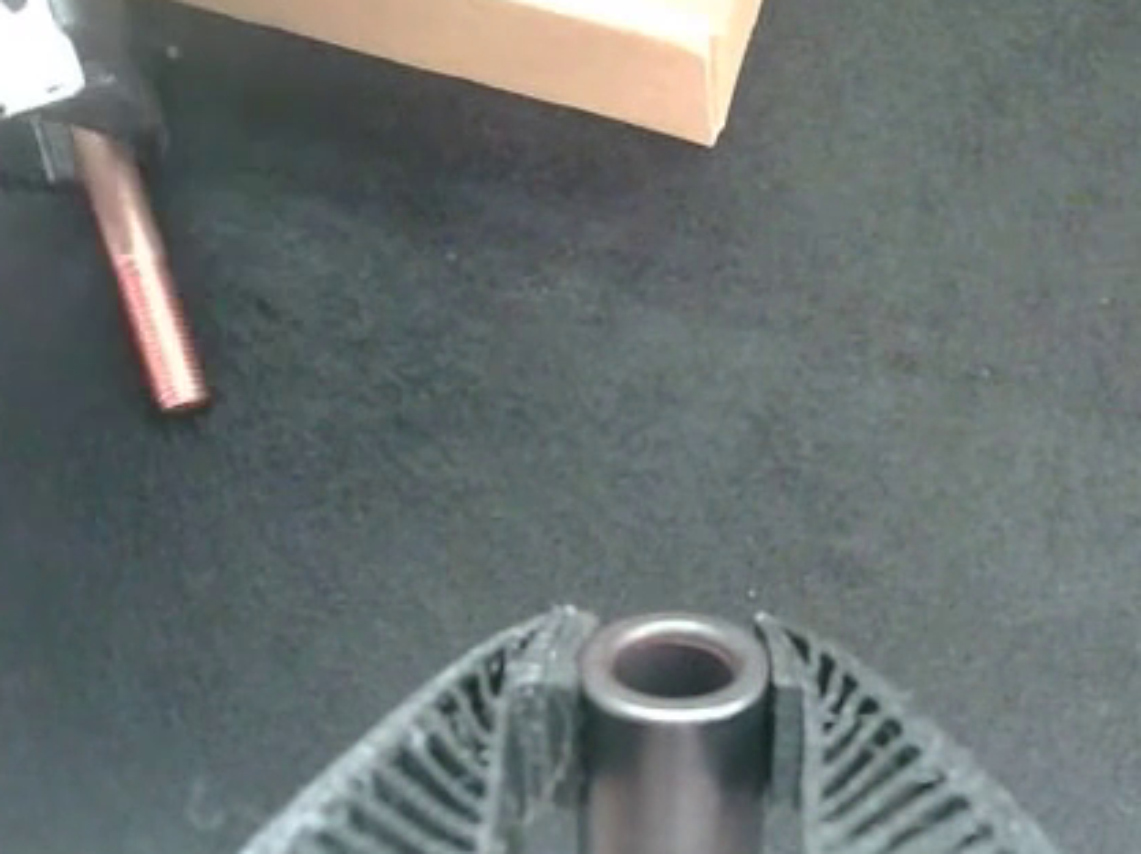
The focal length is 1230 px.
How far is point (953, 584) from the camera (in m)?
0.23
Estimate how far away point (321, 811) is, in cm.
9.7
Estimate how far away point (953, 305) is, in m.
0.24
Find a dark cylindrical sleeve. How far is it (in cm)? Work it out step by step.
Location: (663, 830)
Edge pixels: (580, 813), (763, 811)
Apparent size = sqrt((763 - 580)^2 + (813 - 811)^2) = 183 px
Real size ≈ 1.8 cm
Depth = focal length * real size / apparent size = 1230 * 1.8 / 183 = 12.1 cm
